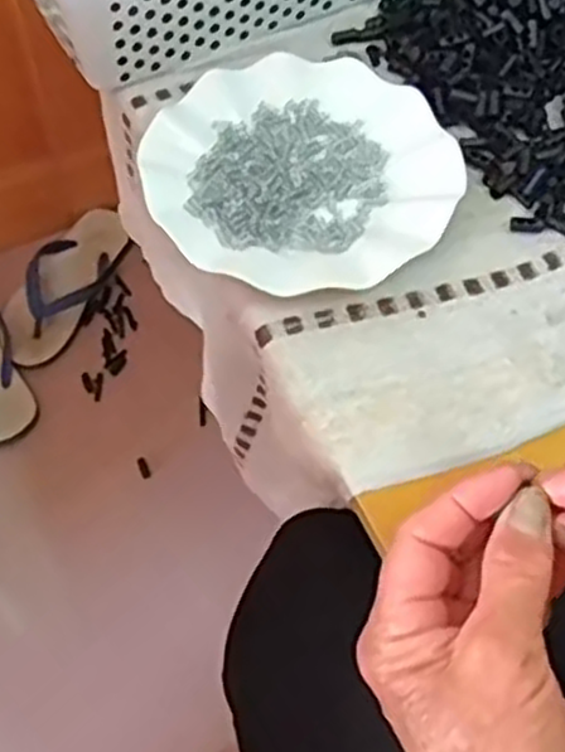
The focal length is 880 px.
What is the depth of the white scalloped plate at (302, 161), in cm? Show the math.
Endpoints: (137, 170), (467, 170)
Real size: about 20.0 cm
Size in pixels = 467 - 137 = 330 px
Depth = focal length * real size / size in pixels = 880 * 20.0 / 330 = 53.3 cm
